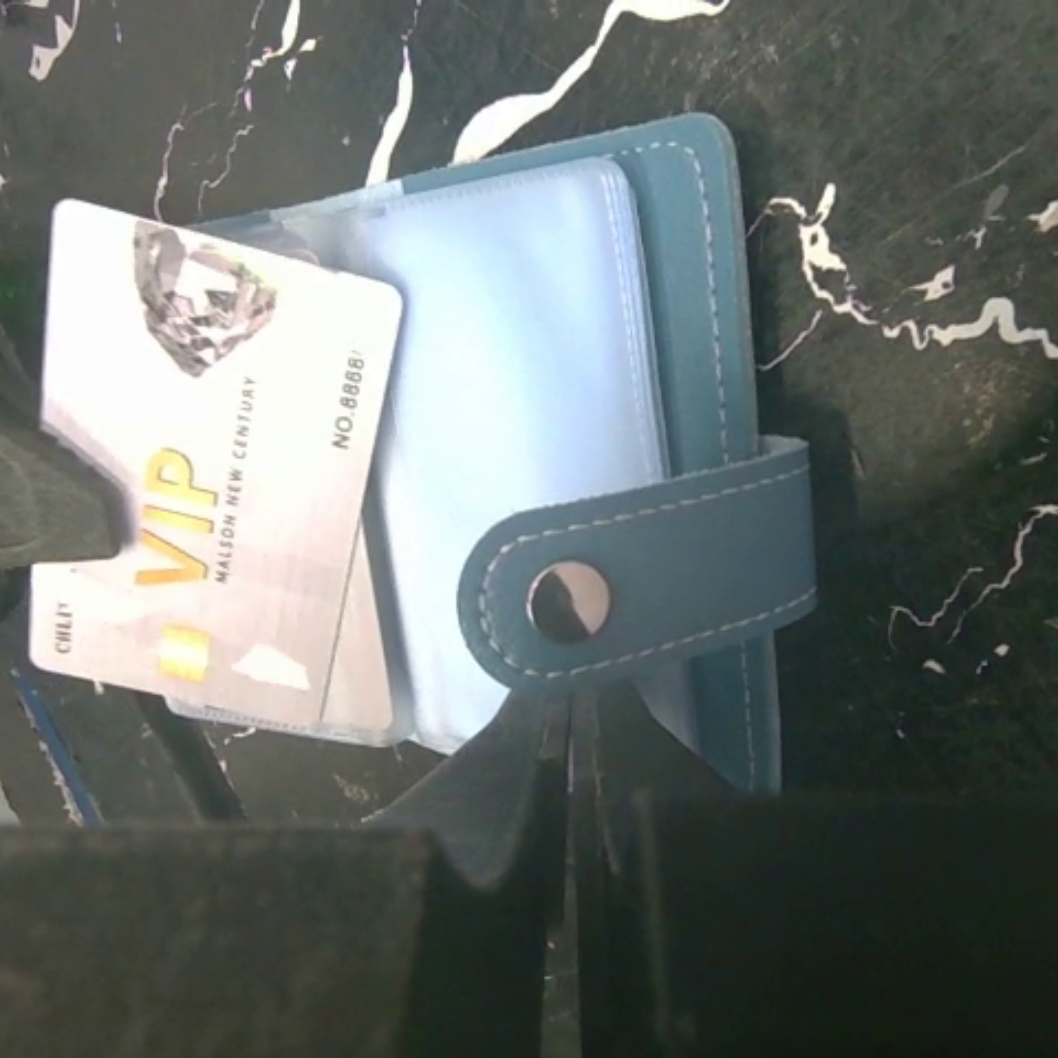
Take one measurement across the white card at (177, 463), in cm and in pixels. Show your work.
Real size ≈ 5.0 cm
Opposite edges: (64, 441), (363, 499)
Size in the image = sqrt((363 - 64)^2 + (499 - 441)^2) = 305 px
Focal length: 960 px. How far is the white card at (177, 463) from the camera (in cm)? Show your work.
Distance = focal length * real size / size in the image = 960 * 5.0 / 305 = 15.7 cm
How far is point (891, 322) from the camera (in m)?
0.118
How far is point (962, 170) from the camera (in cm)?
10.9
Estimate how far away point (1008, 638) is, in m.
0.119
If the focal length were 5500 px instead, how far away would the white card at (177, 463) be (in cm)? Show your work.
Distance = focal length * real size / size in the image = 5500 * 5.0 / 305 = 90.2 cm
